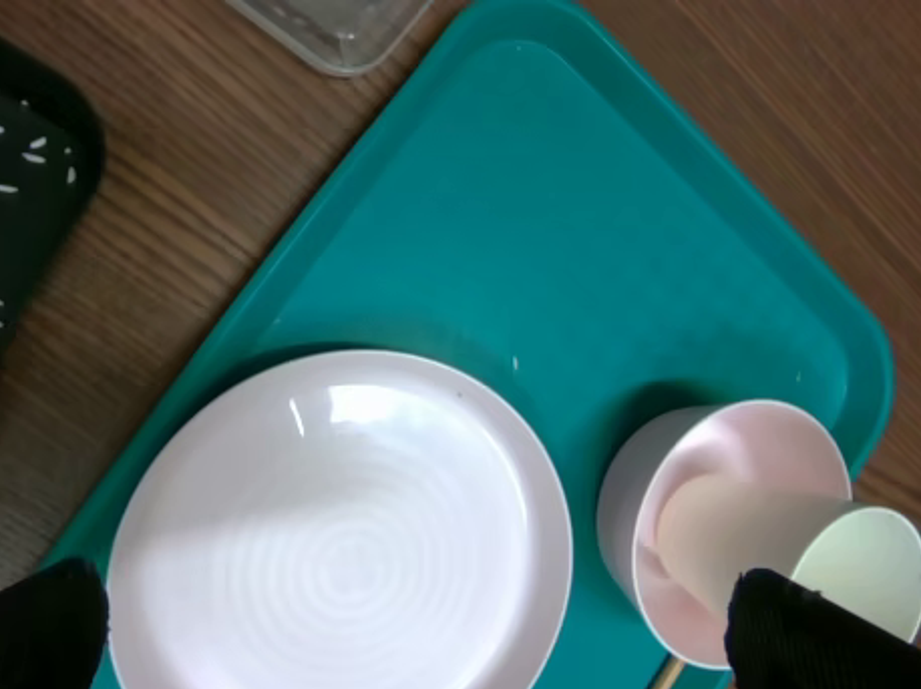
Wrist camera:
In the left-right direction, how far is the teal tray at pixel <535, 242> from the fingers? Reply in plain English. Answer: It comes to 0.052 m right.
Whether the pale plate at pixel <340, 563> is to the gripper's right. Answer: No
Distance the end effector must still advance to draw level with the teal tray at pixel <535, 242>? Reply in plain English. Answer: 0.215 m more.
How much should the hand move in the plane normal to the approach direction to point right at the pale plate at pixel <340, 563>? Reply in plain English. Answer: It's 0.033 m left and 0.121 m down.
